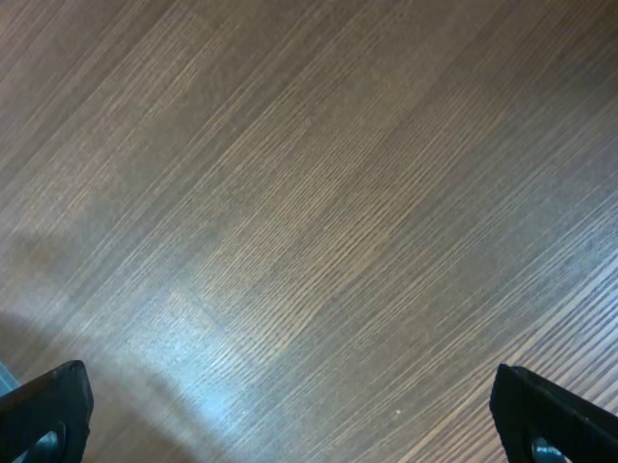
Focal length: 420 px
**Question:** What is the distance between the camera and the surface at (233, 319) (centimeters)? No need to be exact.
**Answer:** 33 centimeters

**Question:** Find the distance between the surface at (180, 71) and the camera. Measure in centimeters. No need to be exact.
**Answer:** 33 centimeters

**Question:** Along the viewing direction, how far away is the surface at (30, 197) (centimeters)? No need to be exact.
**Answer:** 36 centimeters

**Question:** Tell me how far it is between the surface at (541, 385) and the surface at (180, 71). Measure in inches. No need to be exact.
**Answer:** 13 inches

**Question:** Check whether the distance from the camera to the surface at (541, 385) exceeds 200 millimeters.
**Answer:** no

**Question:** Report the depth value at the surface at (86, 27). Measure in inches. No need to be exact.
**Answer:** 13 inches

